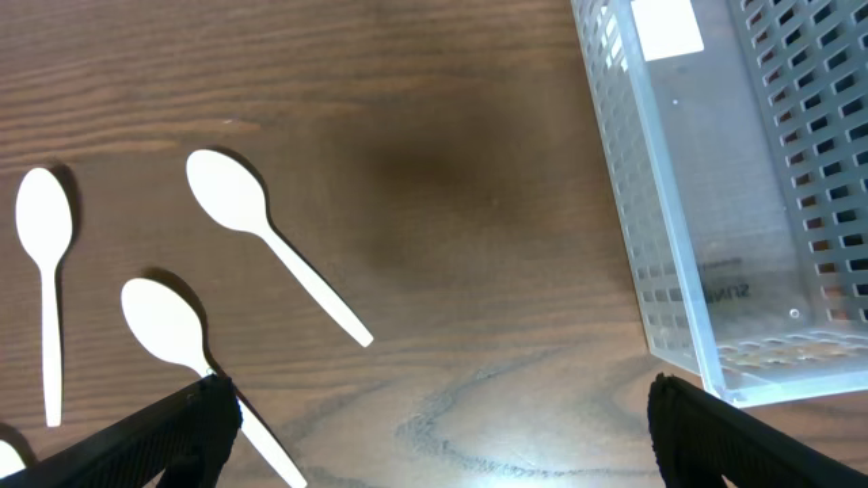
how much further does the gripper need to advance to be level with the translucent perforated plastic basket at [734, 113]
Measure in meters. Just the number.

0.224

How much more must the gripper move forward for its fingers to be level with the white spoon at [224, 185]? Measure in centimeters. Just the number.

21.2

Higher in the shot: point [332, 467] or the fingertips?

the fingertips

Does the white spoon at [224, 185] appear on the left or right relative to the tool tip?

left

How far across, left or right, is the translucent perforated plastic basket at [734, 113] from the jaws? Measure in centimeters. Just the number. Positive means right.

19.4

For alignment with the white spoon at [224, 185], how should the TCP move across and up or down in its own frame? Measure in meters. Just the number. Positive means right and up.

[-0.143, -0.022]

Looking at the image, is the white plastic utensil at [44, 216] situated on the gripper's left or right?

left

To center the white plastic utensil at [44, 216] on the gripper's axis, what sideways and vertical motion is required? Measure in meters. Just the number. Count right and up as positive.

[-0.269, -0.041]

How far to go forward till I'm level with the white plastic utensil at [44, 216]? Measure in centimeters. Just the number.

20.5

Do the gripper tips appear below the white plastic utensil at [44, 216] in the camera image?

yes

